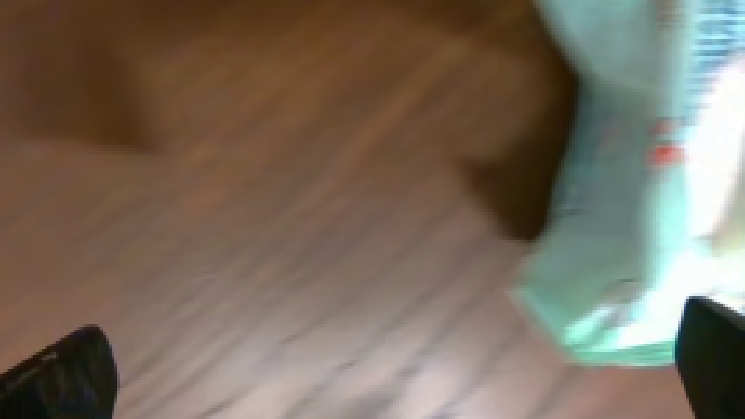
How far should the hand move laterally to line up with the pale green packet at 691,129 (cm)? right by 6 centimeters
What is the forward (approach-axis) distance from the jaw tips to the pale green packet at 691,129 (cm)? 3 centimeters
